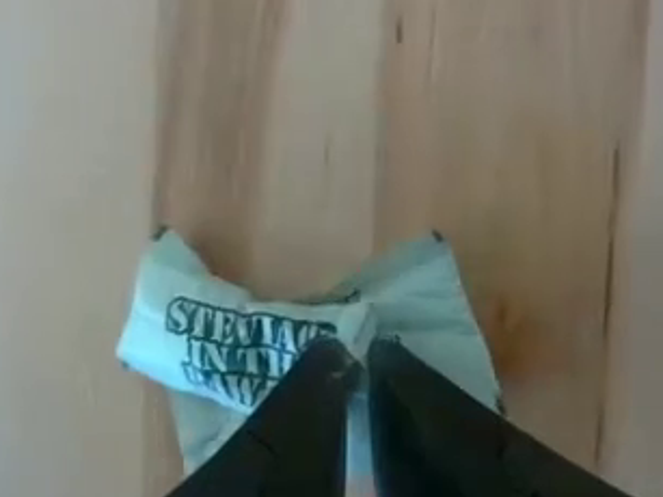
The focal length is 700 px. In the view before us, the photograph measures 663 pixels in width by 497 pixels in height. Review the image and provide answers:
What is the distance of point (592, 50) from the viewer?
11.6 centimetres

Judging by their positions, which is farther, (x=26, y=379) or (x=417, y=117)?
(x=26, y=379)

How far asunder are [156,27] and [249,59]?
0.79 inches

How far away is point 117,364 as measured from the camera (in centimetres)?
13.8

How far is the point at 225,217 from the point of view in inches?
5.17

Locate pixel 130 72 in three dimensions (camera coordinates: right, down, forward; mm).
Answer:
(-39, -34, 134)

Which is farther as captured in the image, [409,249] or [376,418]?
[409,249]

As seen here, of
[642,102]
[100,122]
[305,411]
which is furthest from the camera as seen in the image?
[100,122]

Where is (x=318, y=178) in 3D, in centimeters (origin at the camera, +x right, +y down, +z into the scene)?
(-0.3, -1.3, 12.7)

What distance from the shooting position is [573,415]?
0.395ft

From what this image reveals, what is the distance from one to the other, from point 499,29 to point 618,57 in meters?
0.019

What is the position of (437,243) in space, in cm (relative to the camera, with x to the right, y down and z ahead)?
(1.7, -0.1, 11.8)

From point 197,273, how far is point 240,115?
0.030 metres

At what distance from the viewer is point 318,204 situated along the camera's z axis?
127 mm

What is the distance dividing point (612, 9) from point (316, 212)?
0.059m

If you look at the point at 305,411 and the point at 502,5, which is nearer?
the point at 305,411

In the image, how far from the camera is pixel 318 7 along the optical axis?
0.125 m

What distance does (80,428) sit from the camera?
0.462ft

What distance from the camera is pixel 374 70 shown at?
4.88 inches

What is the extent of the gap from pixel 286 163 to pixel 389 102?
0.022m

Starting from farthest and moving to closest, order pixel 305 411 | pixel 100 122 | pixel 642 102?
pixel 100 122
pixel 642 102
pixel 305 411

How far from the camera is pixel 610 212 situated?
0.117m

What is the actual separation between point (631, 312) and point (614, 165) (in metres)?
0.024
